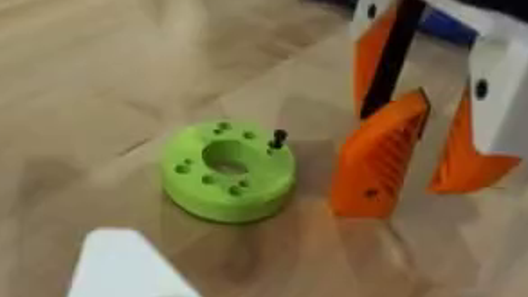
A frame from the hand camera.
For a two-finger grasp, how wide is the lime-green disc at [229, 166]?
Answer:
Roughly 8.4 centimeters.
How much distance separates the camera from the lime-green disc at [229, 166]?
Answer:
Roughly 44.8 centimeters.
